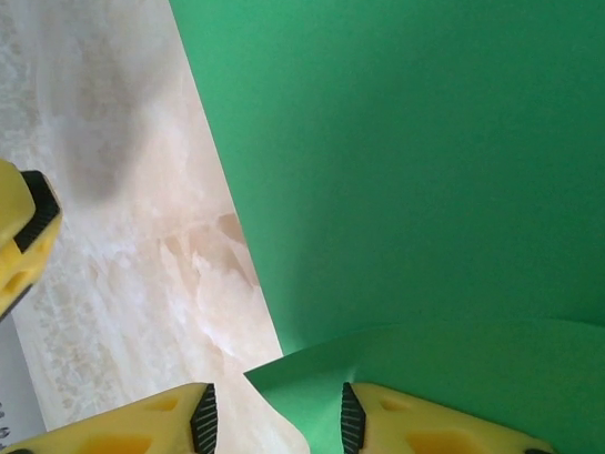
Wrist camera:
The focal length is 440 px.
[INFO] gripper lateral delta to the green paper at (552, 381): right 3.9 cm
